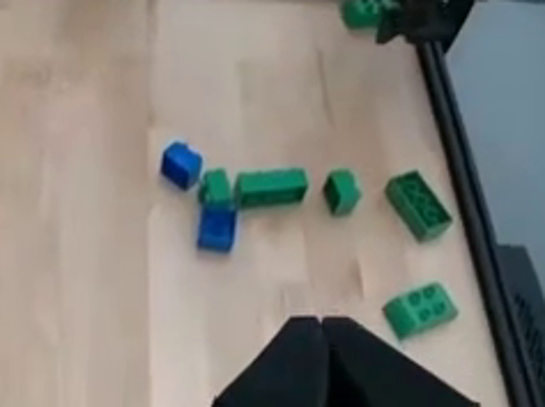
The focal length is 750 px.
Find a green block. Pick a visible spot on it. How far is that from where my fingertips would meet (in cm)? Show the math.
Where the fingertips would meet: at (330, 344), depth: about 10.9 cm
Green block: at (415, 198), depth: about 70.4 cm
Forward = object depth - fingertip depth = 70.4 - 10.9 = 59.5 cm
Right of the fingertips: about 13.7 cm
Down from the fingertips: about -3.5 cm
Total distance = sqrt(forward^2 + right^2 + down^2) = sqrt(59.5^2 + 13.7^2 + (-3.5)^2) = 61.2 cm
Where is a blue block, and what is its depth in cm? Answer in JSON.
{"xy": [178, 159], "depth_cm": 66.5}
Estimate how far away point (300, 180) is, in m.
0.68
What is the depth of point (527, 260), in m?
1.06
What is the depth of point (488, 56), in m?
2.18
